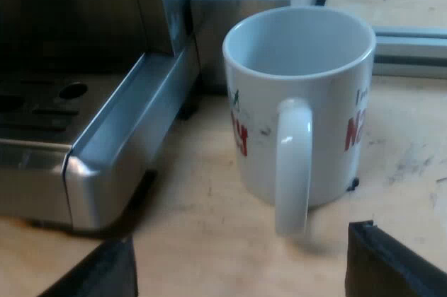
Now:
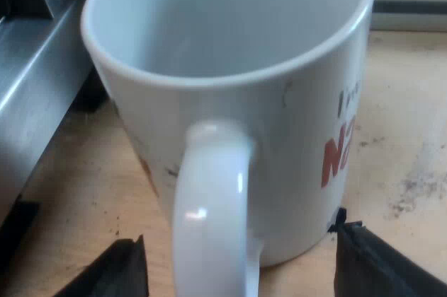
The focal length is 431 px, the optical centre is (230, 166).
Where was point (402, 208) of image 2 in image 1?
[395, 179]
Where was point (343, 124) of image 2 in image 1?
[359, 111]
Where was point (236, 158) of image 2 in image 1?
[305, 115]
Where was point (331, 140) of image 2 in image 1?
[351, 118]
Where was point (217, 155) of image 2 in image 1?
[295, 113]
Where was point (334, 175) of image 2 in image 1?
[352, 145]
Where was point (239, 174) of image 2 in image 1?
[308, 123]
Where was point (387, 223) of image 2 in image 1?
[385, 187]
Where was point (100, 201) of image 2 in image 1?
[196, 171]
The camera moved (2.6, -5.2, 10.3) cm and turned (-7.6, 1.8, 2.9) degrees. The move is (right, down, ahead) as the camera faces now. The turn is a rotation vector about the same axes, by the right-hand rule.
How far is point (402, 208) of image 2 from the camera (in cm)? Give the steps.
Match in image 1: (395, 179)
Lens distortion: small
Corrected for the turn = (395, 179) rotated by (7.6, -1.8, -2.9) degrees = (380, 114)
Shift in y = 114 - 208 = -94 px
Pixels from centre = 114 - 166 = -52 px
Depth = (focal length * move down - pixels from centre * move ahead) / shift = (431 * (-5.2) - (-52) * 10.3) / (-94) = (-2241.2 - (-535.6)) / (-94) = -1705.6 / (-94) = 18.1 cm
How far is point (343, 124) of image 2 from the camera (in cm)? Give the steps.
Match in image 1: (359, 111)
Lens distortion: small
Corrected for the turn = (359, 111) rotated by (7.6, -1.8, -2.9) degrees = (343, 46)
Shift in y = 46 - 124 = -78 px
Pixels from centre = 46 - 166 = -120 px
Depth = (focal length * move down - pixels from centre * move ahead) / shift = (431 * (-5.2) - (-120) * 10.3) / (-78) = (-2241.2 - (-1236)) / (-78) = -1005.2 / (-78) = 12.9 cm
